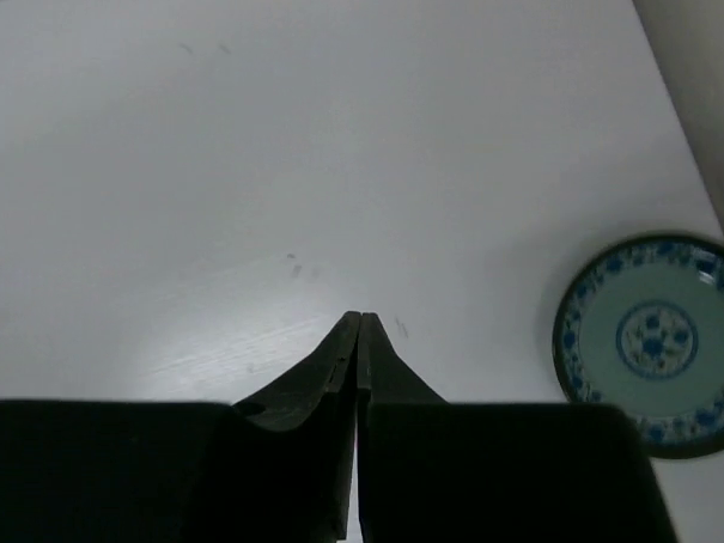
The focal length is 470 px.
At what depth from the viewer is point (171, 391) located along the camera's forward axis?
0.360m

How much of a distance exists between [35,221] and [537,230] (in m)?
0.386

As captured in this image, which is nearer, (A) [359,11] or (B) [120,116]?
(A) [359,11]

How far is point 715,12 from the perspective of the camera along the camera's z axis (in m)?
0.277

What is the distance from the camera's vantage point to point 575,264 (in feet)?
1.059

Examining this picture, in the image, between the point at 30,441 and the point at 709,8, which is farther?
the point at 709,8

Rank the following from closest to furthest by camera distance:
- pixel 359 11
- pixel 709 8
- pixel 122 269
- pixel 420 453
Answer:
pixel 420 453, pixel 709 8, pixel 359 11, pixel 122 269

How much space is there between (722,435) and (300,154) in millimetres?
346

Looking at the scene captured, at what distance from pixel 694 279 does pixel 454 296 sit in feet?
0.532

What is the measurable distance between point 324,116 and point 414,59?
7.8 cm

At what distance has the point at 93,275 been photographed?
1.214ft

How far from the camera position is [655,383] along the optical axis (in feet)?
1.023

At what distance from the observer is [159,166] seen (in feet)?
1.194

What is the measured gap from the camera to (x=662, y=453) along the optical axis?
30.3 centimetres

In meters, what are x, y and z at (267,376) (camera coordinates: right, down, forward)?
(-0.070, 0.077, 0.351)

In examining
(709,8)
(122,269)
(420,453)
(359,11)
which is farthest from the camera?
(122,269)

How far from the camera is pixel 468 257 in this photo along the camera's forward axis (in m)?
0.333

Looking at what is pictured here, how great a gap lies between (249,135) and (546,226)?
0.747 feet

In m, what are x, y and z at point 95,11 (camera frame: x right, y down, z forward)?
(-0.211, -0.206, 0.372)

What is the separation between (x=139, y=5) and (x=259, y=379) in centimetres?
30.5

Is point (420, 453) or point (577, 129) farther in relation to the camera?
point (577, 129)

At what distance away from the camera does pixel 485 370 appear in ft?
1.082

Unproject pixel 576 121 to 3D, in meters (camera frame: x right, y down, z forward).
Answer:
(0.152, -0.106, 0.324)
